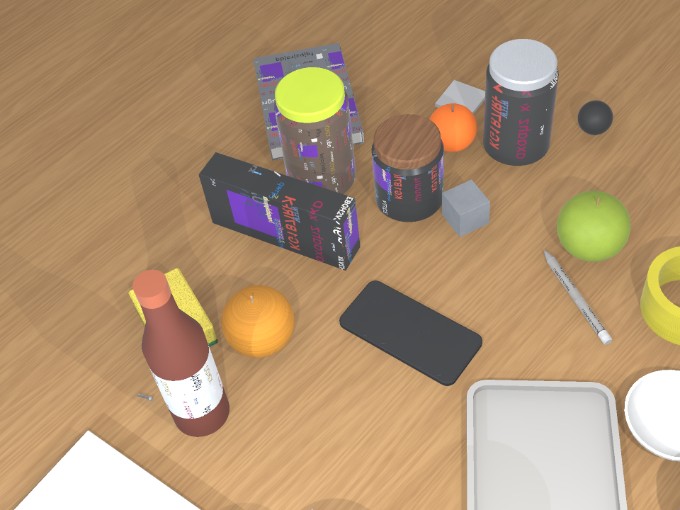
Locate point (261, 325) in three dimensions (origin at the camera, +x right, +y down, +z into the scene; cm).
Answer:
(-8.1, 7.3, 101.2)

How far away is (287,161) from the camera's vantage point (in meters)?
1.155

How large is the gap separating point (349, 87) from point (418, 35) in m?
0.155

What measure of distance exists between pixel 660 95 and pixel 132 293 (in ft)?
2.332

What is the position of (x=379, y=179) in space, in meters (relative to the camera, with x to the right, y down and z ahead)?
(0.045, -0.087, 1.122)

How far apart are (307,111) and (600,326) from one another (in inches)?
15.53

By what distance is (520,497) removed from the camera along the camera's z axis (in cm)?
93.9

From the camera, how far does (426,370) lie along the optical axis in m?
1.028

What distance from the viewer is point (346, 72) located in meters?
1.300

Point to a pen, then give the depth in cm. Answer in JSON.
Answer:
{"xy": [578, 299], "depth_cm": 106.4}

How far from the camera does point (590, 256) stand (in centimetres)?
106.9

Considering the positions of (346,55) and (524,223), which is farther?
(346,55)

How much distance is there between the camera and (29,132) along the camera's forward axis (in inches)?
51.61

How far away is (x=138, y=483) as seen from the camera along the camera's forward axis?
3.134ft

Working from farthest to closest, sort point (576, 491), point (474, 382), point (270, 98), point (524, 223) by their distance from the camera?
1. point (270, 98)
2. point (524, 223)
3. point (474, 382)
4. point (576, 491)

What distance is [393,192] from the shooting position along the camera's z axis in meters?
1.119

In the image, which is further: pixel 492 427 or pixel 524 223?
pixel 524 223

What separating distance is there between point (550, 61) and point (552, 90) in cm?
3.3
